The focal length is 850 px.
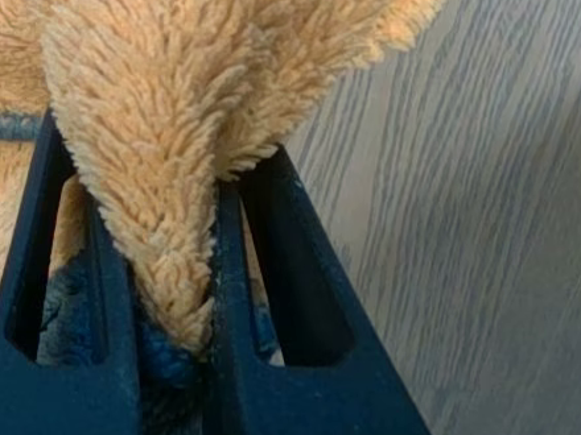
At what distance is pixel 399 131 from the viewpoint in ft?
1.52

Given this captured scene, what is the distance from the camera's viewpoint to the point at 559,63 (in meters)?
0.46

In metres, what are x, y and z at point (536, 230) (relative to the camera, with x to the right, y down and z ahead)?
(0.128, 0.005, 0.507)

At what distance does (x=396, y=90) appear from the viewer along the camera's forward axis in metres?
0.45

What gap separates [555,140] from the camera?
481 mm

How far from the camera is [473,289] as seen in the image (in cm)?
52.0

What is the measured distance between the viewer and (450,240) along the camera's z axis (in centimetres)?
50.2

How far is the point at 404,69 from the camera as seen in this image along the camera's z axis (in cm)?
44.7

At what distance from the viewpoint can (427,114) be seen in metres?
0.46

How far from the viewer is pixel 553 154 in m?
0.48
